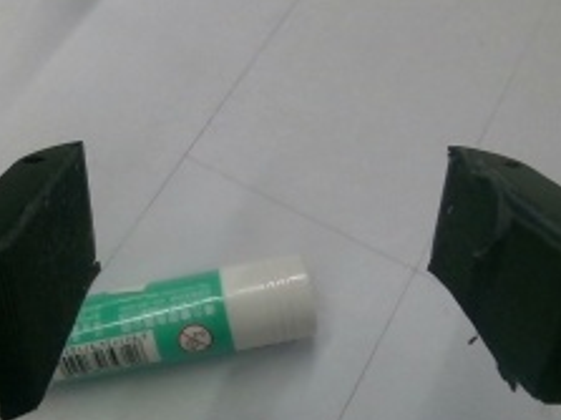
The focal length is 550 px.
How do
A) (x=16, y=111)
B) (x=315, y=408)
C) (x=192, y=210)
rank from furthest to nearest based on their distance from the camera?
(x=16, y=111)
(x=192, y=210)
(x=315, y=408)

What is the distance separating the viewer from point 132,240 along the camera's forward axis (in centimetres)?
19.1

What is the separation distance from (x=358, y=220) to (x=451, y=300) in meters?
0.04

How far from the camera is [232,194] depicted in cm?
19.9

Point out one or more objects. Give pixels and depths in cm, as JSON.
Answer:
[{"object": "glue stick", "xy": [192, 318], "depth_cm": 15.6}]

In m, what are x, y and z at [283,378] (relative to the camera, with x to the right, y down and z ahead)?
(0.000, 0.053, 0.170)

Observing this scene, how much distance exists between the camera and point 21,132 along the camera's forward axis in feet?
0.70

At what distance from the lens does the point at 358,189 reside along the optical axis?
0.20m

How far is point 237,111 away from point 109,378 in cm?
11.0

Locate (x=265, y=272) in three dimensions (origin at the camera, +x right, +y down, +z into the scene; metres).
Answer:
(-0.005, 0.019, 0.164)

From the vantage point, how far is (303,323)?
0.16 meters

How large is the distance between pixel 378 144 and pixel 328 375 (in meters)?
0.09

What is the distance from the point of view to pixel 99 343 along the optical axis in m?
0.15

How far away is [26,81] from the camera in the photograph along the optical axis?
22.4 cm

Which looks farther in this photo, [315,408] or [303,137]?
[303,137]

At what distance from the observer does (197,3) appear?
0.24 m

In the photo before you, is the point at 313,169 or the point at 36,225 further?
the point at 313,169

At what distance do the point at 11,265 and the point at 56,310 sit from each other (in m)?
0.02
